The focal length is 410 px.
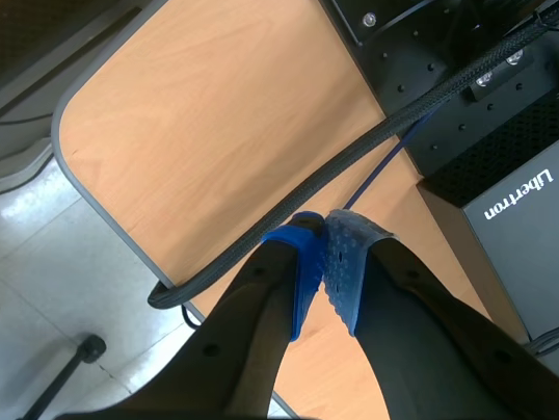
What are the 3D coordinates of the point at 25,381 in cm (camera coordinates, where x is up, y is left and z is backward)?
(-50.8, 75.4, -120.6)

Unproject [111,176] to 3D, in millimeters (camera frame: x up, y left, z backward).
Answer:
(27, 136, -334)

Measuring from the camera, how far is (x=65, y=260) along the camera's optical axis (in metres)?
1.119

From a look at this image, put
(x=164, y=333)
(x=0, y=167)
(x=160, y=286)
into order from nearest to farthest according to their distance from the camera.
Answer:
1. (x=160, y=286)
2. (x=0, y=167)
3. (x=164, y=333)

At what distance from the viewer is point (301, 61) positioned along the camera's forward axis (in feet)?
1.084

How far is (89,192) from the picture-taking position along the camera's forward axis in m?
0.335

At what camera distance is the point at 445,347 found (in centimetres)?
7.1

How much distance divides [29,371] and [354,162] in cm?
128.5

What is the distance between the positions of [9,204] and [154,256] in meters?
0.905

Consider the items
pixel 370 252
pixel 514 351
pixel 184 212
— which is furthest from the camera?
pixel 184 212

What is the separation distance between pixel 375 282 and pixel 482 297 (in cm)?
37.4

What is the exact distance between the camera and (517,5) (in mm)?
263

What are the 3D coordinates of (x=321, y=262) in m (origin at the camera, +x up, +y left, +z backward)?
(-0.017, -0.013, -0.129)

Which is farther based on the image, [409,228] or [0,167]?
[0,167]

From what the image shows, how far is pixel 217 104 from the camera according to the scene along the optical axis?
0.330 meters

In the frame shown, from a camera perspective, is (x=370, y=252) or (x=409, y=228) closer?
(x=370, y=252)

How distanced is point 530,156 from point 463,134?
6.7cm

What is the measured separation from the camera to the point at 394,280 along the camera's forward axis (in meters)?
0.089

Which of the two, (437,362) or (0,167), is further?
(0,167)

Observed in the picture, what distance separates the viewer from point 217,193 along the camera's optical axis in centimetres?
35.2

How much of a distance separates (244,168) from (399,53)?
0.520 feet

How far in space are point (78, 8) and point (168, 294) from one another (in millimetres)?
331

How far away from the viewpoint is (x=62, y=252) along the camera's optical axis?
3.645 feet
